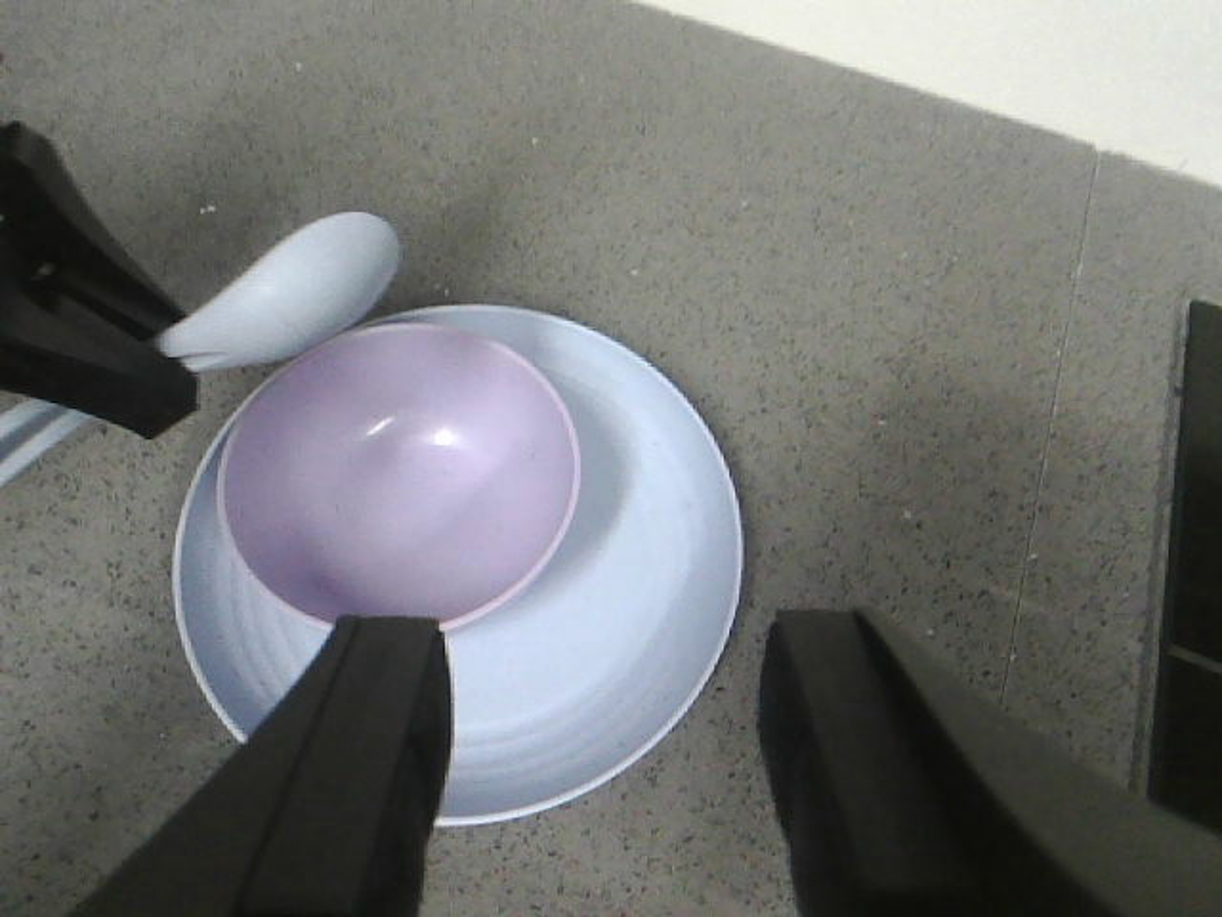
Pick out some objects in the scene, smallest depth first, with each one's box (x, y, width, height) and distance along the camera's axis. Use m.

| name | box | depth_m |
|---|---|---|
| light blue plate | [174, 306, 569, 519] | 0.370 |
| purple bowl | [218, 323, 362, 306] | 0.409 |

